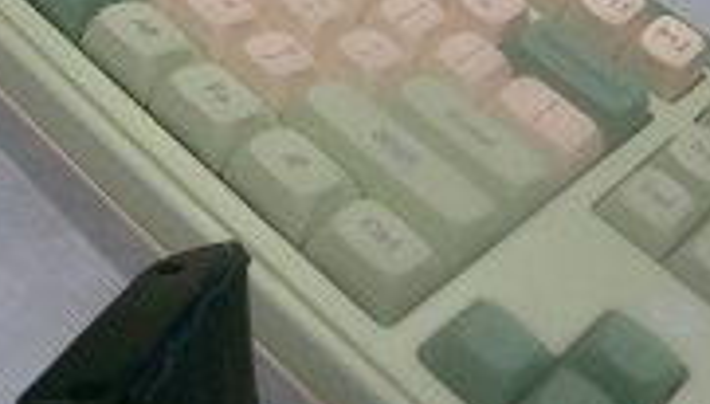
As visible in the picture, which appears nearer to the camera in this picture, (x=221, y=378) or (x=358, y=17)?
(x=221, y=378)

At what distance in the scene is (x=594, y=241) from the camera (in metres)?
0.176

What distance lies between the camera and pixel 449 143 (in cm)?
18.2

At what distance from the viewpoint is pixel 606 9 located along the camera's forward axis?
0.216 metres

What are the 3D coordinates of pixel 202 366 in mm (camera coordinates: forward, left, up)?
(84, 15, -16)

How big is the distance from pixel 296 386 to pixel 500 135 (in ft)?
0.227

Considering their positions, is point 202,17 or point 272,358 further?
point 202,17

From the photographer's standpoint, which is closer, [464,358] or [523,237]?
[464,358]

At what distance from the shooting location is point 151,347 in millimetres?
76

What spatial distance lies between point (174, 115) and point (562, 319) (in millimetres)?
88

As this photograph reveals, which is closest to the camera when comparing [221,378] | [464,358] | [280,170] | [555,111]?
[221,378]

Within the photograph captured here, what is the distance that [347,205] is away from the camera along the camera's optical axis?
0.170 meters

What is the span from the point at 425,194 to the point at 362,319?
0.095 feet

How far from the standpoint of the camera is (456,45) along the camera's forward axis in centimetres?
20.3

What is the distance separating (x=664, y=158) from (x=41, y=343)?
0.136 meters

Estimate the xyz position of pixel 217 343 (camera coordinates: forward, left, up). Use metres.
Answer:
(0.090, 0.014, -0.015)

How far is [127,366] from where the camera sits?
73 mm

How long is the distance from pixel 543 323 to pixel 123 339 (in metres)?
0.101

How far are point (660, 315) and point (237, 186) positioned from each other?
3.49 inches

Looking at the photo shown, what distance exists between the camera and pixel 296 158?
17.0 cm

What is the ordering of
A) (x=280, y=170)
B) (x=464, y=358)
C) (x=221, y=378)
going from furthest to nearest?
(x=280, y=170) > (x=464, y=358) > (x=221, y=378)

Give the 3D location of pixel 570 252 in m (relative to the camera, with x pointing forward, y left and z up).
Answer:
(0.174, -0.045, -0.011)

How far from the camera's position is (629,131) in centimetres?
19.7
